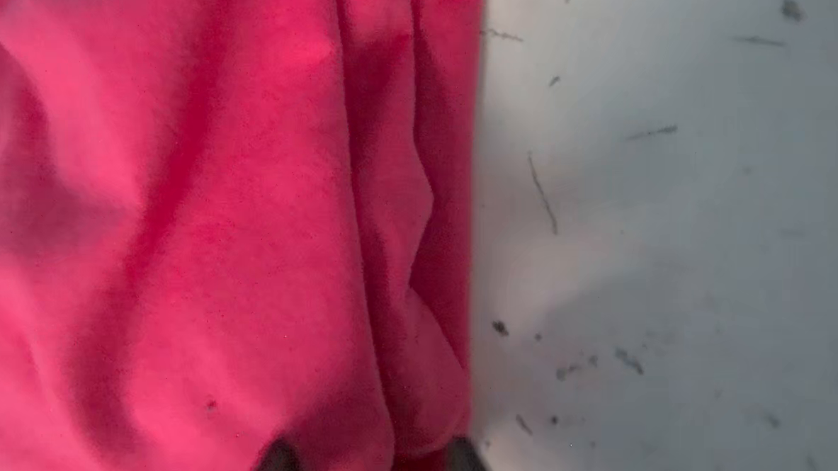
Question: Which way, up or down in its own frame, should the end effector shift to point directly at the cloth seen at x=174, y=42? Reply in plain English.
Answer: For pointing at the cloth seen at x=174, y=42, the required vertical shift in gripper coordinates is up.

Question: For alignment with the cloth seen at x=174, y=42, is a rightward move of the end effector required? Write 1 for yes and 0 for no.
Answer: 0

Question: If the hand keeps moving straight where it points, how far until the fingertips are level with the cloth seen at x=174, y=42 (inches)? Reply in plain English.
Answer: Measured along the approach axis, the fingertips are short of the cloth seen at x=174, y=42 by 1.7 inches.

